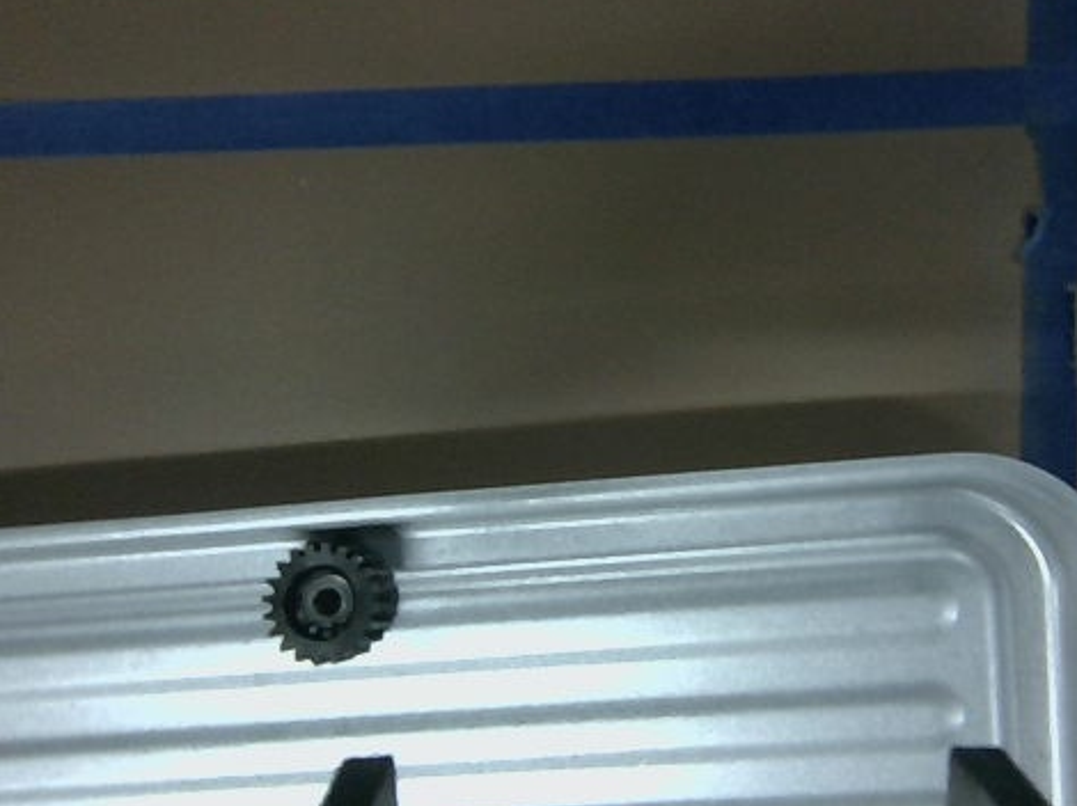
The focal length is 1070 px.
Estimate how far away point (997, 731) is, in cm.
19.2
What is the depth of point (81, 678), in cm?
20.1
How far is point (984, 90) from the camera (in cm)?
18.4
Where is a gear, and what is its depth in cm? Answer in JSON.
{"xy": [333, 603], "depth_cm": 19.0}
